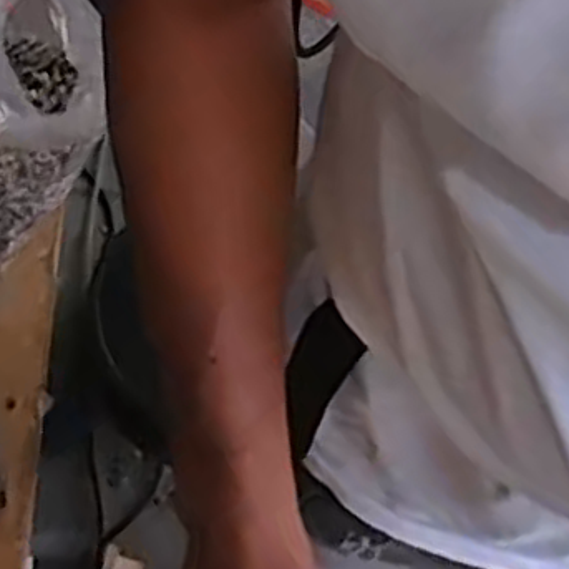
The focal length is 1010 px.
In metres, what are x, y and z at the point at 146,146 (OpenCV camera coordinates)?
(-0.054, -0.054, 0.390)

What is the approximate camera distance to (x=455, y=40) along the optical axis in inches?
9.71

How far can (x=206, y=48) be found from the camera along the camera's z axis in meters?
0.378

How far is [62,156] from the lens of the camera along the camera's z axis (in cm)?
63.8

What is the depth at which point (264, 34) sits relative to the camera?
395 mm

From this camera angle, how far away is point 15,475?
58.2cm

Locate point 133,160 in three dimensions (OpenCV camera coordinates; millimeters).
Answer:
(-59, -49, 392)

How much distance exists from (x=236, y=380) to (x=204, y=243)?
58 mm

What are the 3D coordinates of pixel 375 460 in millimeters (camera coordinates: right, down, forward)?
(40, 80, 494)

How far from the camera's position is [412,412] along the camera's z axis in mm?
456

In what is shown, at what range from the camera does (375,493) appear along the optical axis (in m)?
0.509

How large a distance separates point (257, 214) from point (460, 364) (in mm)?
97

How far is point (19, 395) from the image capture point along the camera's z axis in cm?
60.6

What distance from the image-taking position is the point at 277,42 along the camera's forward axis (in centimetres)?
40.3
